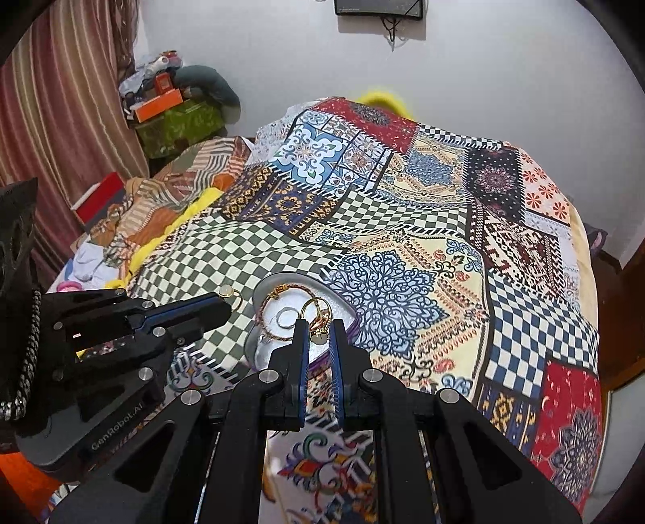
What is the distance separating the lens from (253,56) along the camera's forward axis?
3.334 feet

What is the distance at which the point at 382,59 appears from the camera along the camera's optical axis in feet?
2.777

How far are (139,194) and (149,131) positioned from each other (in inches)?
31.17

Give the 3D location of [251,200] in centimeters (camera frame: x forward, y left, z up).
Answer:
(39.6, 10.4, 11.1)

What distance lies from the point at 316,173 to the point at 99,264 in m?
0.651

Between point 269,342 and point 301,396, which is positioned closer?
point 301,396

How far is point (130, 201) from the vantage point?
0.713 meters

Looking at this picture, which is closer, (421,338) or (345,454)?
(345,454)

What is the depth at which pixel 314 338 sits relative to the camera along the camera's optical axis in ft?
0.634

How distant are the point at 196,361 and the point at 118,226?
0.699 m

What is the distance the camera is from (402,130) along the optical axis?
0.536 m

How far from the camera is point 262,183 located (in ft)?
1.310

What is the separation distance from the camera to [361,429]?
6.6 cm

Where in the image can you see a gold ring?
(312, 307)

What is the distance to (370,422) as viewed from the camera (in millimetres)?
65

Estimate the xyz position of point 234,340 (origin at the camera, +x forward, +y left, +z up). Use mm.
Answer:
(236, 80, -75)

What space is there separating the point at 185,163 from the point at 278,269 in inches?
35.44

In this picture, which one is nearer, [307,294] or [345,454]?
[345,454]
